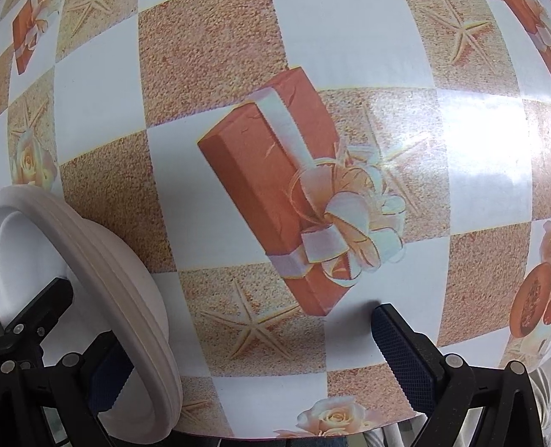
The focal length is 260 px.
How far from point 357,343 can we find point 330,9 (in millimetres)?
150

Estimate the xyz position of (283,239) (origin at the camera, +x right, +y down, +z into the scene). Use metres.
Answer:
(0.003, 0.006, 0.104)

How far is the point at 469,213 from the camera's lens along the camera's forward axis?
0.310 feet

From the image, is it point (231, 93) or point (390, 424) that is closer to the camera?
point (231, 93)

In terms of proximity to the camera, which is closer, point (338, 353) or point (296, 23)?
point (296, 23)

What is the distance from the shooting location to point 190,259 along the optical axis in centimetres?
10.9

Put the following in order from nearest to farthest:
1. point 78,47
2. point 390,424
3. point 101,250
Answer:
point 101,250, point 78,47, point 390,424

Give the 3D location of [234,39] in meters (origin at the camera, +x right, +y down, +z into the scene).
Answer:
(-0.015, -0.074, 0.086)

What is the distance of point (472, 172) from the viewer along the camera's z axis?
90 mm

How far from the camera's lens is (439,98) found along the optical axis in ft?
0.279

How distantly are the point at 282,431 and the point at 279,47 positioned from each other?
20.8 cm

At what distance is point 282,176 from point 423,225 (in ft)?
0.204

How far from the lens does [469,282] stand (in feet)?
0.332

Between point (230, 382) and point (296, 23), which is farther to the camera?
point (230, 382)

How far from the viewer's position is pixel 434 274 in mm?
102

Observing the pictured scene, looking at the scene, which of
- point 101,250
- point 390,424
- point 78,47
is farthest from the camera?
point 390,424

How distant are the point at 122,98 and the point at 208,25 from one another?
50mm

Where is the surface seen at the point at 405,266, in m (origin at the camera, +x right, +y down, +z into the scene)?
(0.056, 0.018, 0.102)

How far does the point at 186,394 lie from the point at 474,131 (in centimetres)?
20.7

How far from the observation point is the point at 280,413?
12.7cm

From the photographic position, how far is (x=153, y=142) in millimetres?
98

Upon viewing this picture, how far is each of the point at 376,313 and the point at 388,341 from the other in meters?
0.015

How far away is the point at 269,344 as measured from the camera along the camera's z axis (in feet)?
0.381
